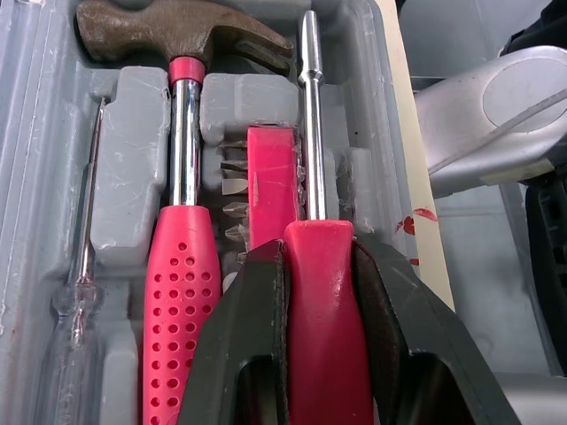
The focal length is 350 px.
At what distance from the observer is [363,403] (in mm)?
74

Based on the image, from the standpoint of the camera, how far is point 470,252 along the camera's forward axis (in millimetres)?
816

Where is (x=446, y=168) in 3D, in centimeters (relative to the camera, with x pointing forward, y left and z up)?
(27.4, -12.4, 3.6)

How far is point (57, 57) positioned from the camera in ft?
0.36

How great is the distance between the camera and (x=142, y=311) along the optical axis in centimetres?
10.4

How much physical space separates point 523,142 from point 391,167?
0.17 metres

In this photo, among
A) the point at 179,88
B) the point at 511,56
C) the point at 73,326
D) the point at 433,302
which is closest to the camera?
the point at 433,302

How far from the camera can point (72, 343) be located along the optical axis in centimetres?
9.3

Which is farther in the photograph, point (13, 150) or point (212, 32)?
point (212, 32)

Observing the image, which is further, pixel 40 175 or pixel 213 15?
pixel 213 15

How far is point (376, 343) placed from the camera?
0.237ft

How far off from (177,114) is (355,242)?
7.1cm

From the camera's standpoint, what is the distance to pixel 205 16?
0.12 meters

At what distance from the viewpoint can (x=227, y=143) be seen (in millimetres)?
116

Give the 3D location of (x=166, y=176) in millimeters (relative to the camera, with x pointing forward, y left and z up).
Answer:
(110, 38, 12)

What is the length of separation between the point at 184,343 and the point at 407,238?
72mm

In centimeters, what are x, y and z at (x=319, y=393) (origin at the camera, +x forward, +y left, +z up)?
(7.2, -0.6, -3.7)

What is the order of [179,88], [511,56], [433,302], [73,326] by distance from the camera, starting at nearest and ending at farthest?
[433,302] < [73,326] < [179,88] < [511,56]

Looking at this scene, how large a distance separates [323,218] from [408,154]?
5.4cm

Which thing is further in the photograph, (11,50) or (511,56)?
(511,56)

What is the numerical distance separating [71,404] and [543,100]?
11.25 inches

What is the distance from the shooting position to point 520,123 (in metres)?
0.23
